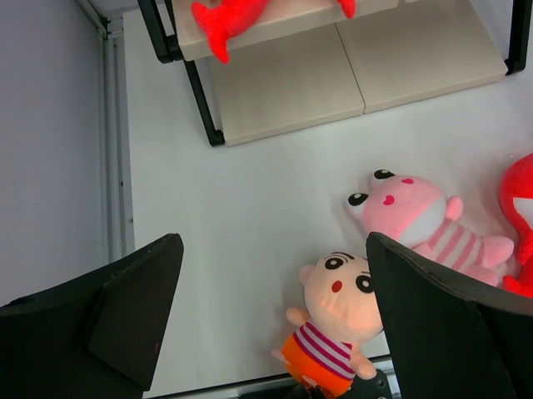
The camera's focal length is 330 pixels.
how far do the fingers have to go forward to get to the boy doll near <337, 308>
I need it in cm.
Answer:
6.3 cm
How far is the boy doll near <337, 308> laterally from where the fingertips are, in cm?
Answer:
Right 7.5 cm
